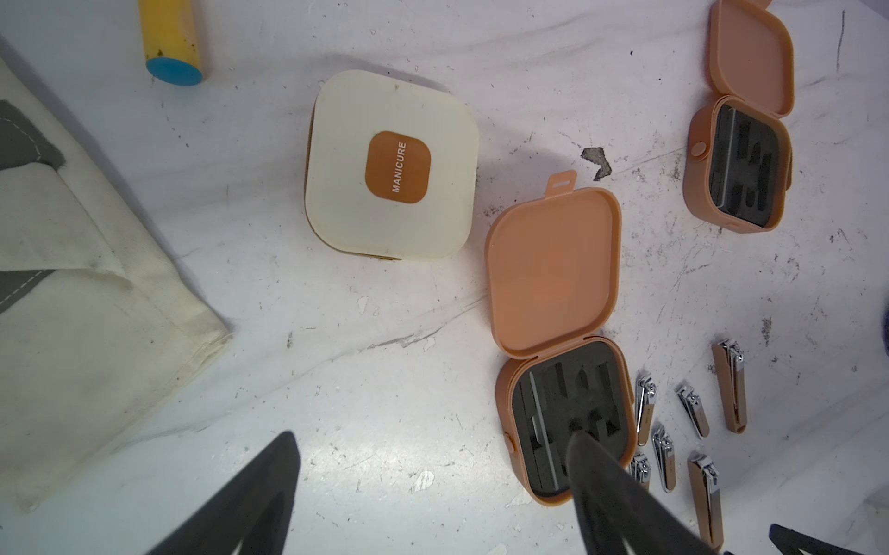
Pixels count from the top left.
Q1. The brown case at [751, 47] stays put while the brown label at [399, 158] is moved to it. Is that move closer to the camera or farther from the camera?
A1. farther

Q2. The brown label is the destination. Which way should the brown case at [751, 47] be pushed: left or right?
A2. left

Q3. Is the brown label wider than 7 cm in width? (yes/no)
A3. no

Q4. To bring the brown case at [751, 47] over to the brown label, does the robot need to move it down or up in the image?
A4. down

